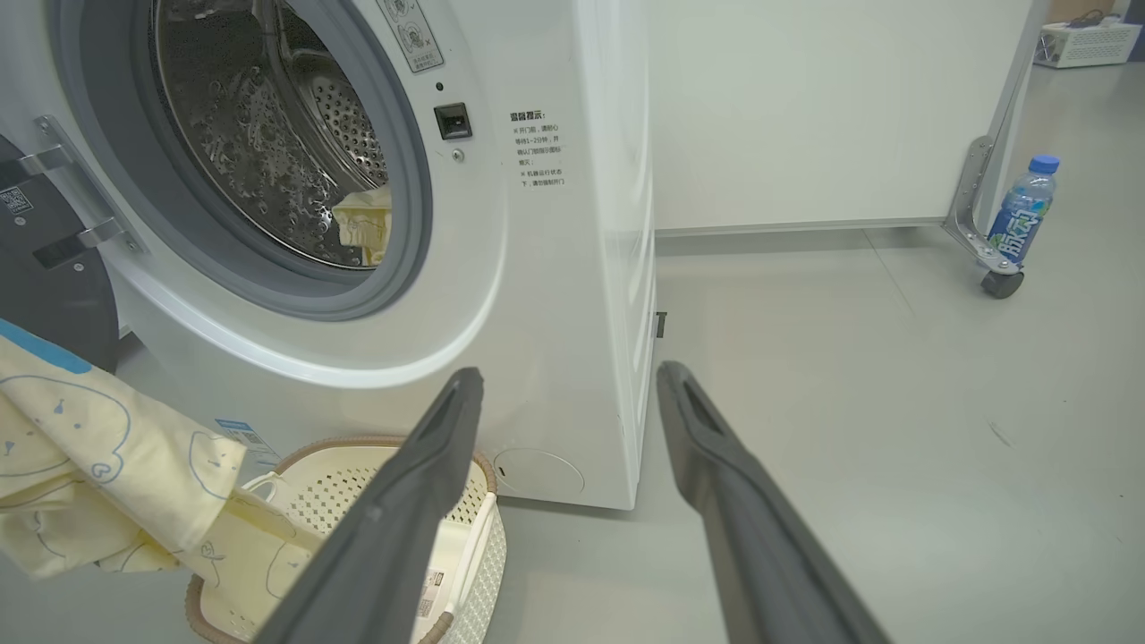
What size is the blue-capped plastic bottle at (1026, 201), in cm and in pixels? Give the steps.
Actual size ≈ 17.7 cm
Edges: (1001, 252), (1050, 156)
Size in pixels = √((1050 − 1001)² + (252 − 156)²) = 108 px
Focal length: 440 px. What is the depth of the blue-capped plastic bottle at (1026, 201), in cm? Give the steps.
Depth = focal length × actual size / size in pixels = 440 × 17.7 / 108 = 72.1 cm
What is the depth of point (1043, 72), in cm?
149.6
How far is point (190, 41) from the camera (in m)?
0.414
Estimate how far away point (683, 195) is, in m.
0.886
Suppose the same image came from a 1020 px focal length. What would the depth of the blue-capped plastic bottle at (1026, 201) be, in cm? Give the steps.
Depth = focal length × actual size / size in pixels = 1020 × 17.7 / 108 = 167.2 cm
